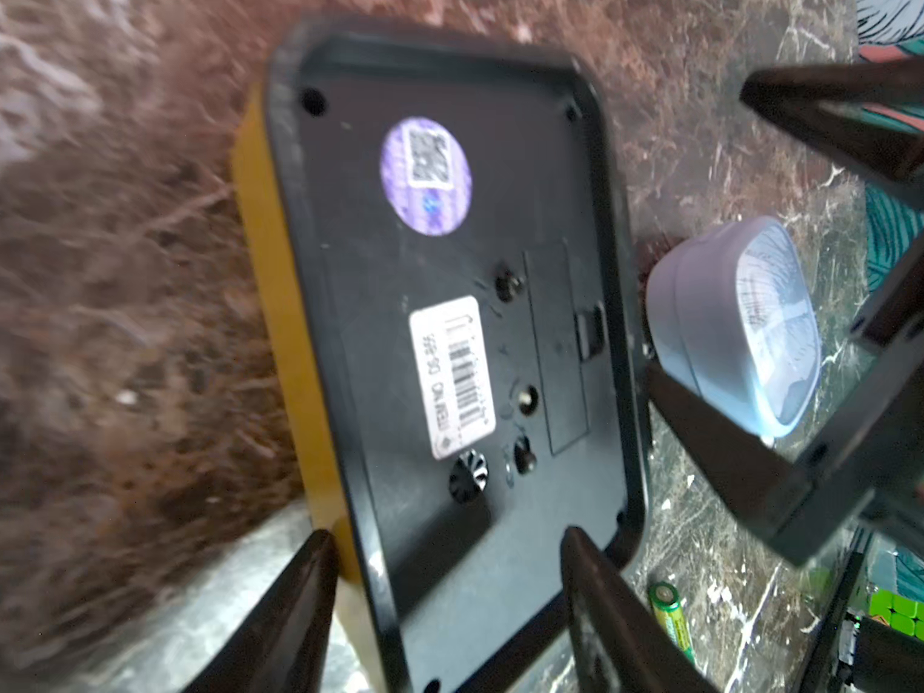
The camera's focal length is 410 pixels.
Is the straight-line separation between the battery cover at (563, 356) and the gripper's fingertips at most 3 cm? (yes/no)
No

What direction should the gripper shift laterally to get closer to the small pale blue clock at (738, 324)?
Right

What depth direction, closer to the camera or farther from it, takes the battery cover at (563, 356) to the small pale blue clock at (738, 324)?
Farther

